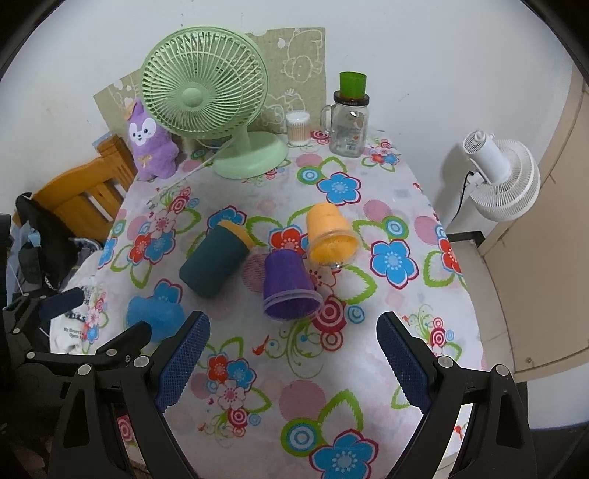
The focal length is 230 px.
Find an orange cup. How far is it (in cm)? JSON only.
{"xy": [322, 228], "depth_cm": 28.9}
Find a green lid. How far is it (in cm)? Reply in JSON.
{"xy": [352, 83], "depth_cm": 32.3}
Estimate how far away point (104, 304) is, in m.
0.320
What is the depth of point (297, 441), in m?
0.208
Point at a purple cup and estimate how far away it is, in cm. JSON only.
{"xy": [291, 296], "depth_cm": 23.6}
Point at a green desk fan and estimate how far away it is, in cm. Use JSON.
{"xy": [205, 77], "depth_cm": 22.7}
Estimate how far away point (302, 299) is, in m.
0.289
